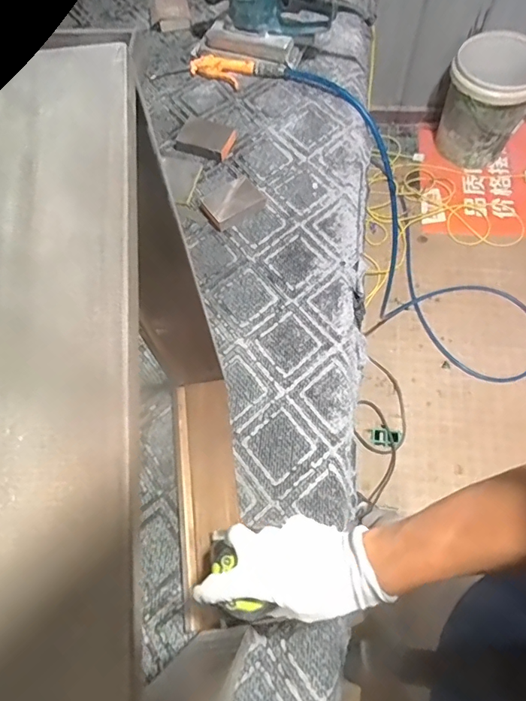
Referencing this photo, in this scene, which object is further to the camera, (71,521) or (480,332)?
(480,332)

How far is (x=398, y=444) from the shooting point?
4.606 feet

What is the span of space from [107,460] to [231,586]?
1.163ft

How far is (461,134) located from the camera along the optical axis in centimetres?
175.9

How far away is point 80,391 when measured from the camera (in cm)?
16.1

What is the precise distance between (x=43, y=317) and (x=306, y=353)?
1.845 ft

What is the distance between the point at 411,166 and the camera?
1888 mm

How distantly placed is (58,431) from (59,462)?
0.011 m

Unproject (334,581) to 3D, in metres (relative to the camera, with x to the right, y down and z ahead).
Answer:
(0.068, 0.219, 0.430)

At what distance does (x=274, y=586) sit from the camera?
1.439 ft

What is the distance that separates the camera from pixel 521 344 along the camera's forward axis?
1.537 m

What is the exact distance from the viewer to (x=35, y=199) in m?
0.198

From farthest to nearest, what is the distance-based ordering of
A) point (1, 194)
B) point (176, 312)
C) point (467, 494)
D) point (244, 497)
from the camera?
point (244, 497) → point (176, 312) → point (467, 494) → point (1, 194)

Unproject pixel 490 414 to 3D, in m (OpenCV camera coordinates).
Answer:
(0.732, 0.207, 1.462)

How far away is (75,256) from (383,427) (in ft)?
4.495

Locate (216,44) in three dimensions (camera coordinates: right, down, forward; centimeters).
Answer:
(-10.1, -67.0, 99.3)

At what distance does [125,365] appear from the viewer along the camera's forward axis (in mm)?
166

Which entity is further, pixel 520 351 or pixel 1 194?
pixel 520 351

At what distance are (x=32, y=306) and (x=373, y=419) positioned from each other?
54.11 inches

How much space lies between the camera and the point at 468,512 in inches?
14.80

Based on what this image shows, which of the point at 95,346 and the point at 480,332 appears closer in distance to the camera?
the point at 95,346

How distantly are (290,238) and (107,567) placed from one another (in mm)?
733

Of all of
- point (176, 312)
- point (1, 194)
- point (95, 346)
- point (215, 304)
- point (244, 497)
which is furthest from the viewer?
point (215, 304)
